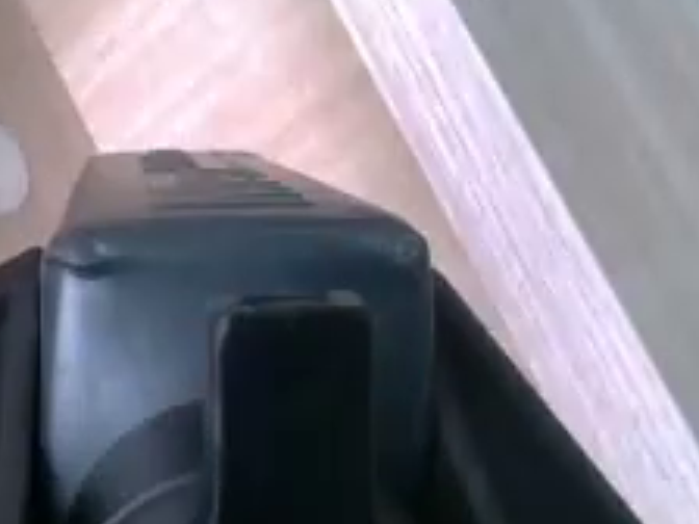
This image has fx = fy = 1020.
How far is the surface at (635, 304) from me, looking through this camera?
Answer:
224 mm.
The surface at (45, 82) and the surface at (653, 466): which of them is farther from the lens?
Answer:
The surface at (45, 82).
How far off is the surface at (88, 313) from whoever took this picture?
Answer:
92 mm.
I want to know how far the surface at (653, 466) is from the surface at (45, 82).
Answer:
381 mm.
I need the actual distance from the surface at (88, 313) to the surface at (635, 304), not the on-screen one.
Answer:
154 mm.
How far back from the lens is the surface at (260, 460)?
Answer:
70 mm.
Hey, which is nearer the camera, the surface at (547, 488) or the surface at (244, 463)?
Answer:
The surface at (244, 463).
What distance separates the surface at (260, 460) from the surface at (244, 463)?
Answer:
1 mm.
